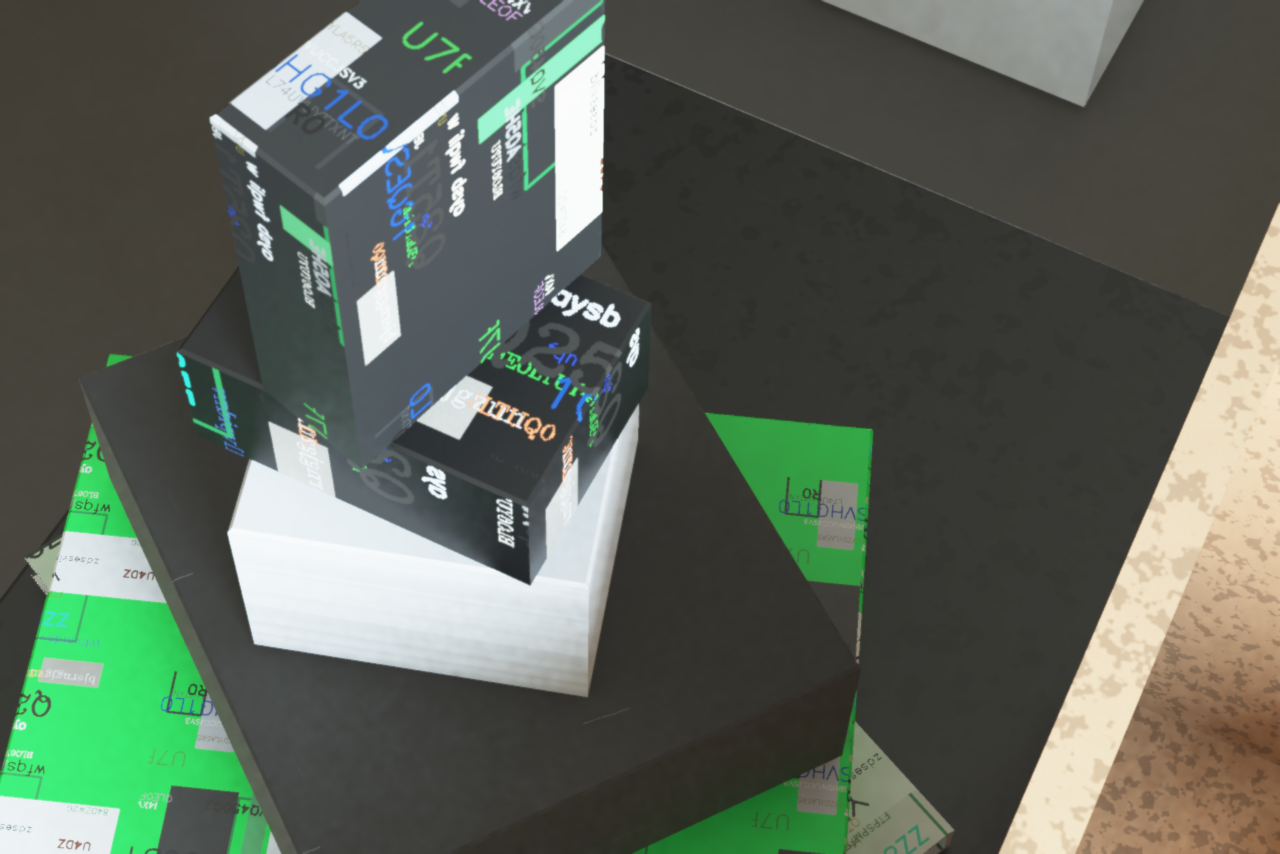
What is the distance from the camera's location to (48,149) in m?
1.907

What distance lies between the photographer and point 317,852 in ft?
1.783

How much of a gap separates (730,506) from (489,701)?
0.076m

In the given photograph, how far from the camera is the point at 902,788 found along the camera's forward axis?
641 millimetres

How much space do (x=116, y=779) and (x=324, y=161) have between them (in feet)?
0.771

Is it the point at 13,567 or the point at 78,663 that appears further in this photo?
the point at 13,567

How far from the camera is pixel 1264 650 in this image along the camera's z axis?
2.016ft

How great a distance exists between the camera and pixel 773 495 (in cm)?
65.1

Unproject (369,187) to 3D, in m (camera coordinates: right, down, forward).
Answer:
(-0.047, -0.041, 0.428)

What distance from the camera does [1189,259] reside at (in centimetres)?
187.5

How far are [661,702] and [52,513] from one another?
124.5cm

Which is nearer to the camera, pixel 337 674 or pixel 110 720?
pixel 337 674

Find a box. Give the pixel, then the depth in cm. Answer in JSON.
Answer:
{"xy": [411, 200], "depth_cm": 44.2}

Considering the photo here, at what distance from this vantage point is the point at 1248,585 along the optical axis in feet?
1.952

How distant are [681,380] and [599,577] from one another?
0.267 ft

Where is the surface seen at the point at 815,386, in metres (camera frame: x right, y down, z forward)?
(0.051, -0.012, 0.718)

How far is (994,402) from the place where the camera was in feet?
2.352
